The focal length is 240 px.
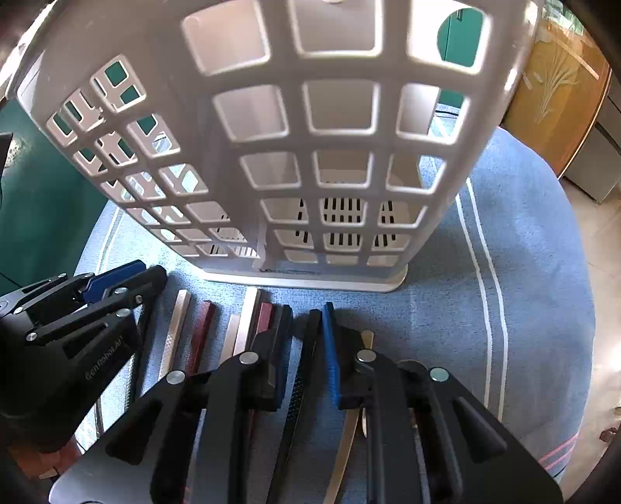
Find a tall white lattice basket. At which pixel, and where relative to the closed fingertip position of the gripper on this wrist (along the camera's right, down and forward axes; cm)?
[310,135], offset (0.0, -6.2, -8.1)

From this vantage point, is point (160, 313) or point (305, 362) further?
point (160, 313)

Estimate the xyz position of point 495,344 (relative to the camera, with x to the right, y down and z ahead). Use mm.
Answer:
(107, 52, 97)

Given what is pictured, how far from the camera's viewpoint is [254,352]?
8.0 centimetres

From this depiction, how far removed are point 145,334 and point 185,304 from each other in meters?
0.039

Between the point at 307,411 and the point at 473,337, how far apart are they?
0.096 metres

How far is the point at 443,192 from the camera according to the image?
6.2cm

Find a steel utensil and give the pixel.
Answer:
(364, 423)

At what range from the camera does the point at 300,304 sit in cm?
12.3

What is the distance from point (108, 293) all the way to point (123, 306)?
0.036 ft

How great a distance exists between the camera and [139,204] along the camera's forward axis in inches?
3.13

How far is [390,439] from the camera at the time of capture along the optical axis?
4.2 centimetres

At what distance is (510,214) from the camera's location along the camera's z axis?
127 mm

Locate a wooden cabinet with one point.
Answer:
(562, 97)

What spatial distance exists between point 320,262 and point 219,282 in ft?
0.207

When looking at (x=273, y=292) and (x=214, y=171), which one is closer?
(x=214, y=171)

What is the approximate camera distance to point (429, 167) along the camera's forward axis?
0.152 m

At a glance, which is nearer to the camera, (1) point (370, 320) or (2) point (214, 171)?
(2) point (214, 171)

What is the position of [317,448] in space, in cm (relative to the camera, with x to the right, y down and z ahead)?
(0.5, 9.6, 8.7)

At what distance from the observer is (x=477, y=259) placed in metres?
0.120
